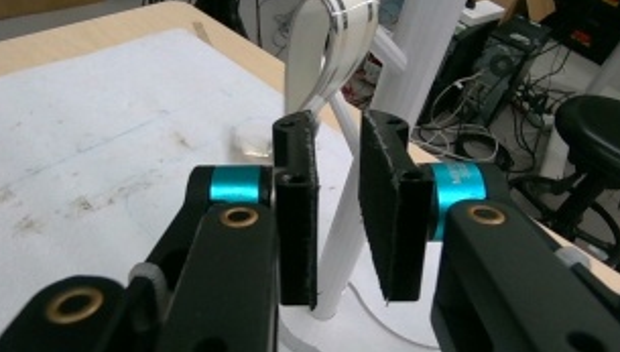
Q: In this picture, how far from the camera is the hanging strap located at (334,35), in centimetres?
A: 12.4
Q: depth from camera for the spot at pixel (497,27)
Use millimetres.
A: 1548
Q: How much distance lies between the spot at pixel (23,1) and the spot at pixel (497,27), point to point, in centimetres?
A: 174.1
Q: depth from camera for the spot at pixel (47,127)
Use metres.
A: 0.371
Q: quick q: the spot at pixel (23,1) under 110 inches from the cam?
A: Yes
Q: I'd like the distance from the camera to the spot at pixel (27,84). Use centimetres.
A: 40.7
